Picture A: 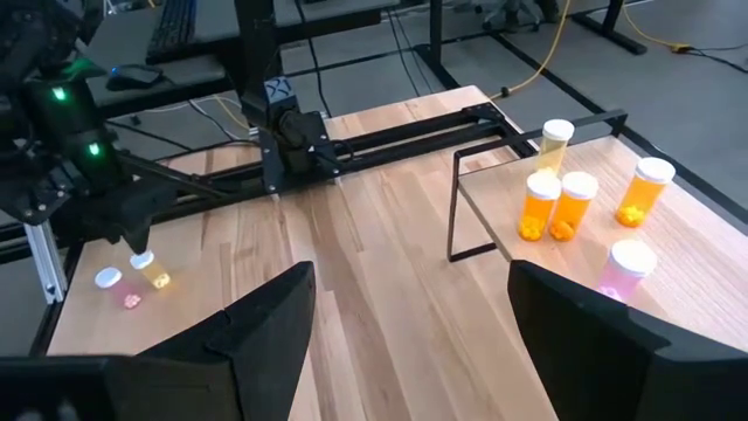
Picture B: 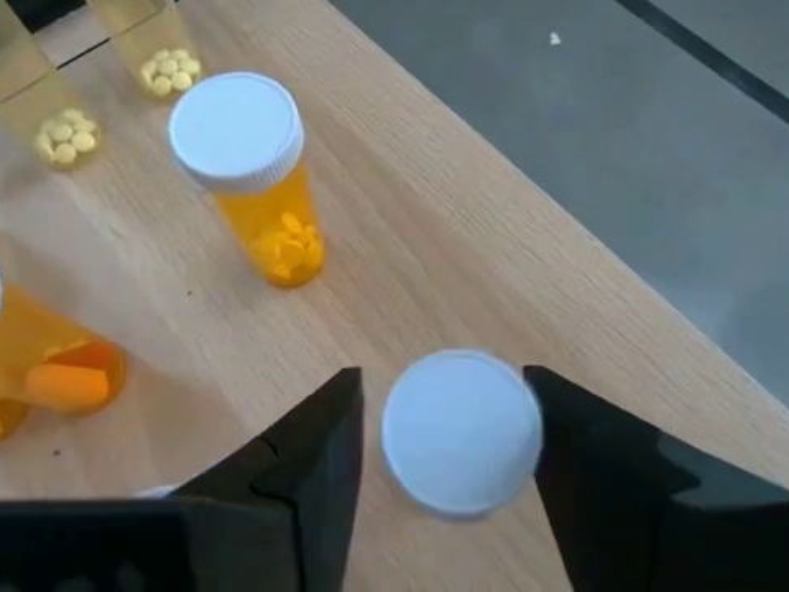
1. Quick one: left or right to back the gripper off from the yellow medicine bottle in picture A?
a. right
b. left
b. left
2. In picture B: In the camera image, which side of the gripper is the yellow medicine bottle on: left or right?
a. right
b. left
b. left
